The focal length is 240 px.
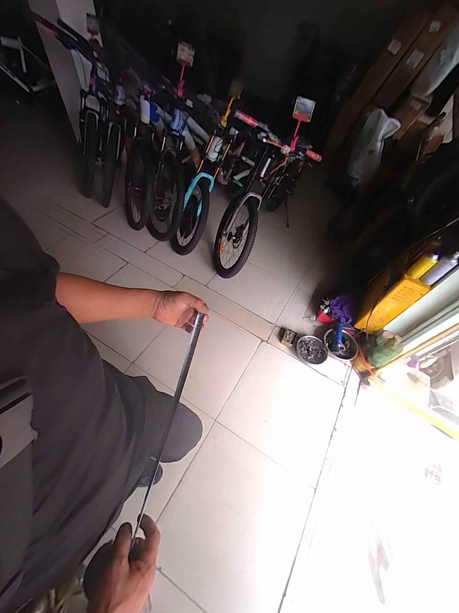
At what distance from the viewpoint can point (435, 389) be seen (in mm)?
1728

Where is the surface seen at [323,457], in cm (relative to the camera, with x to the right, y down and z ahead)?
(49.6, 79.6, 126.9)

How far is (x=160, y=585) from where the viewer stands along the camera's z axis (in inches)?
37.52

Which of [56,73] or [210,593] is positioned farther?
[56,73]

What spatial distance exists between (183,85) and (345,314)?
170.4 cm

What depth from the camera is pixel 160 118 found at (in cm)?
161.1

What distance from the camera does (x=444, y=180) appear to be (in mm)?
1196

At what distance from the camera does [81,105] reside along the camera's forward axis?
1.759m

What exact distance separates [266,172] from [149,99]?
2.913 feet

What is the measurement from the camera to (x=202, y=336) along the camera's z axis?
163.1 cm

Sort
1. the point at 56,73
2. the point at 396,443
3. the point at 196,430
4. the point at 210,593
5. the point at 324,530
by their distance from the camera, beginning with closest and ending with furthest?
the point at 196,430, the point at 210,593, the point at 324,530, the point at 396,443, the point at 56,73

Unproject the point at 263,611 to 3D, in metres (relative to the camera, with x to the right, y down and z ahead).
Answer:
(0.132, 1.180, 0.932)

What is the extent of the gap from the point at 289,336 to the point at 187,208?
3.899ft

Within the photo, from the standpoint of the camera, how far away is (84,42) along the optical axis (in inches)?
54.49

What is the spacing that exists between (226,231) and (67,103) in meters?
1.712

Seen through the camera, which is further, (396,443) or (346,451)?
(396,443)

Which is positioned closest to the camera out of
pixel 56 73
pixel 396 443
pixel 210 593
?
pixel 210 593

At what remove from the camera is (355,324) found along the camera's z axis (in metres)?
1.532

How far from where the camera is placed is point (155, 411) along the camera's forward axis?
60.9 cm

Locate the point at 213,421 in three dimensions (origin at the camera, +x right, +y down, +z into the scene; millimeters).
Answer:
(-91, 633, 1326)

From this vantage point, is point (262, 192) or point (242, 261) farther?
point (242, 261)

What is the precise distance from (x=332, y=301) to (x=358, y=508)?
1.127 meters

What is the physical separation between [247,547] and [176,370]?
89.8 centimetres
